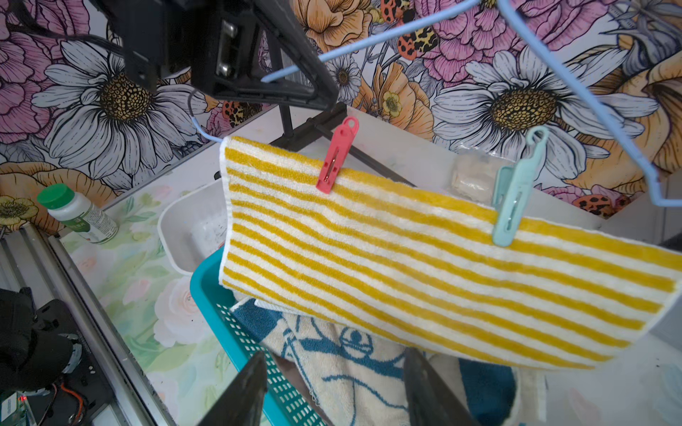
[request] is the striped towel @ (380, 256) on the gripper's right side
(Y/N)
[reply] Y
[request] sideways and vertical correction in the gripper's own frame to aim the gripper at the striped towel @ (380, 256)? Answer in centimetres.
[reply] To line the gripper up with the striped towel @ (380, 256) in its own frame, it should move 3.6 centimetres to the right and 2.3 centimetres down.
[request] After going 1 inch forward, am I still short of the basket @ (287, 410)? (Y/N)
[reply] Y
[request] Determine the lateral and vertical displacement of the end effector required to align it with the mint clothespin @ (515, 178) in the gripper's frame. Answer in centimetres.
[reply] Go 10.7 centimetres to the right and 4.6 centimetres up.
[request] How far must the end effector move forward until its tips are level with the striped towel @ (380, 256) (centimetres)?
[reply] Approximately 10.1 centimetres.
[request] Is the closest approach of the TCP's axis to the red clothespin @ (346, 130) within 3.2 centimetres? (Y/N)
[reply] N
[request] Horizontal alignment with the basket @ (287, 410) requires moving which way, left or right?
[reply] That's left.
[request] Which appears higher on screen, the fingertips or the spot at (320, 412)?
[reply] The fingertips are higher in the photo.
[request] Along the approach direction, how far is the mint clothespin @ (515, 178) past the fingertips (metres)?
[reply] Approx. 0.077 metres.
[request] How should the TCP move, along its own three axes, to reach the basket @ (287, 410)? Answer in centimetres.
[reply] In the end effector's frame, the offset from the fingertips to the basket @ (287, 410) is 4.6 centimetres to the left, 16.6 centimetres down and 6.7 centimetres forward.
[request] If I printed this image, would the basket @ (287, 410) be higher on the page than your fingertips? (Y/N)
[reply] N.
